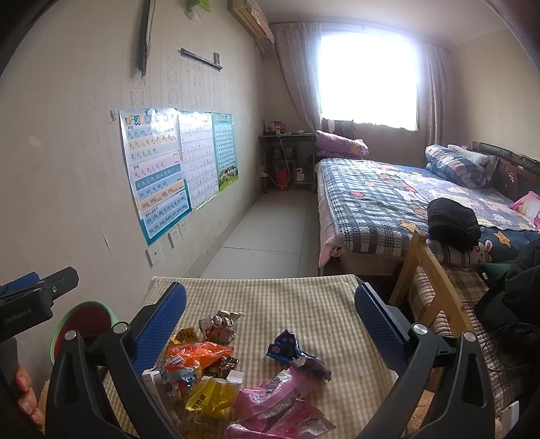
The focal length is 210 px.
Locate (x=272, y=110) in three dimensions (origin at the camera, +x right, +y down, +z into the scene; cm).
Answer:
(2.1, -160.0, 251.9)

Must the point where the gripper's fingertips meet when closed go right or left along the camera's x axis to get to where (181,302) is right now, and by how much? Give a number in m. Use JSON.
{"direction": "left", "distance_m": 0.050}

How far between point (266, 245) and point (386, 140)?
7.505 ft

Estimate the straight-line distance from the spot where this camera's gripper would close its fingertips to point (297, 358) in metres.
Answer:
0.227

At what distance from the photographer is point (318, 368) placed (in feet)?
0.862

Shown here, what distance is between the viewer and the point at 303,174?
2.599 meters

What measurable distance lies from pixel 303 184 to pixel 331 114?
1.060 metres

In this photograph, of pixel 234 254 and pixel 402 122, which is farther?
pixel 402 122

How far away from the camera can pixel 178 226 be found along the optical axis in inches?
40.21

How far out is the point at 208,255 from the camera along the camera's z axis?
134.8cm

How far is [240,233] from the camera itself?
5.617 feet

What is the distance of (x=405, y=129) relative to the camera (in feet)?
7.357

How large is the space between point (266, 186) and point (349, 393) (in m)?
2.538

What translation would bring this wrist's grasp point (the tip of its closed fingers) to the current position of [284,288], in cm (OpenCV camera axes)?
(3.2, 10.9, 35.7)

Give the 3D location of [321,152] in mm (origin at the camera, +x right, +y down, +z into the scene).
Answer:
(588, -870, 2232)

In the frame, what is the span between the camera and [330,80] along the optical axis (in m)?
2.217

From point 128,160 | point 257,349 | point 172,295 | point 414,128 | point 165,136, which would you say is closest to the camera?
point 172,295

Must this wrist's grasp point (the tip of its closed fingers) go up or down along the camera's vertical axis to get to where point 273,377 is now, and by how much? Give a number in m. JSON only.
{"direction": "down", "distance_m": 0.215}

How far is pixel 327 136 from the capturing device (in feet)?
6.976

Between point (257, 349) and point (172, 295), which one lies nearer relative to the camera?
point (172, 295)

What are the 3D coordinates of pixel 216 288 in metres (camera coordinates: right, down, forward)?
(-0.136, 0.151, 0.492)

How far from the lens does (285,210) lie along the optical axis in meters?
2.078

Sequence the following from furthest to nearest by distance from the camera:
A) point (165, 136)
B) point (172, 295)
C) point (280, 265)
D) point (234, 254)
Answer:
point (234, 254), point (280, 265), point (165, 136), point (172, 295)

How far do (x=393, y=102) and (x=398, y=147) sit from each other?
66.2 centimetres

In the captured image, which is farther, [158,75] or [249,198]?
[249,198]

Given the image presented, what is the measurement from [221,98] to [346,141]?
1449 millimetres

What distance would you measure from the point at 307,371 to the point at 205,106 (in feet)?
4.696
